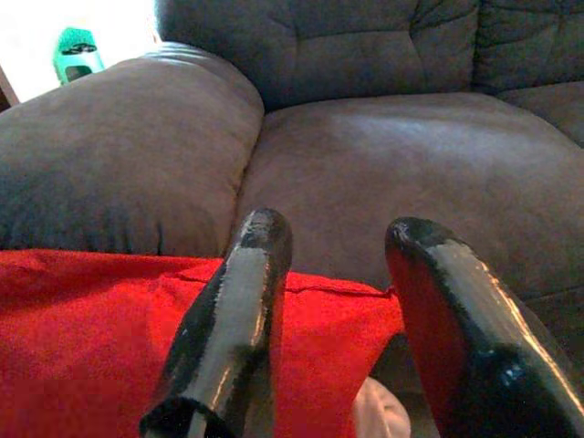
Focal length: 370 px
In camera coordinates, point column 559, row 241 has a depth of 39 cm.
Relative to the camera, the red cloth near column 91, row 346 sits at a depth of 25 cm.
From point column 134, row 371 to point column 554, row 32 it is 95 cm.
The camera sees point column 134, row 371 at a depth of 24 cm.
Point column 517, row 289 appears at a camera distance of 38 cm.
